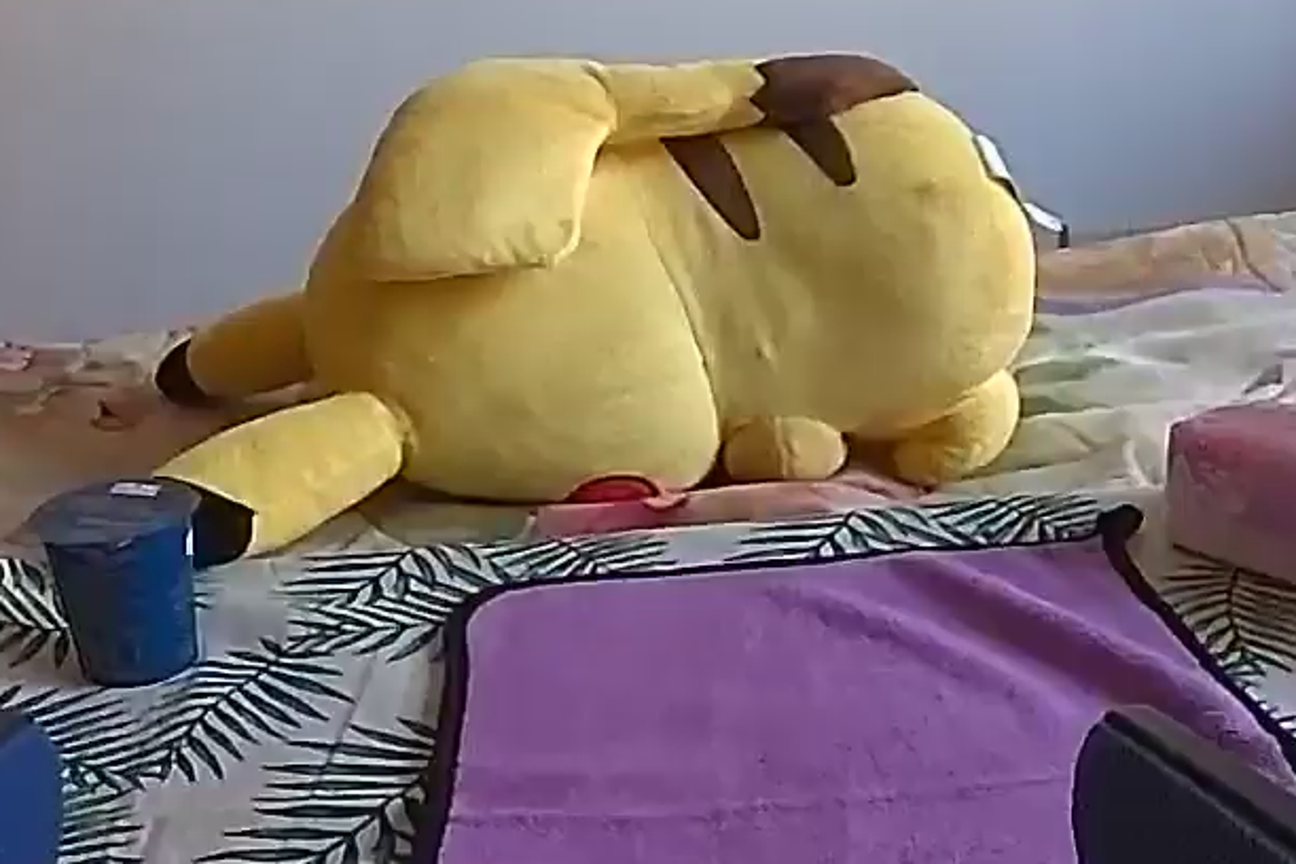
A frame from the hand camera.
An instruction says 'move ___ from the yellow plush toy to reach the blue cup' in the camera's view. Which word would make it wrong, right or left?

right

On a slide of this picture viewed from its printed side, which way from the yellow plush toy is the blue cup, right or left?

left

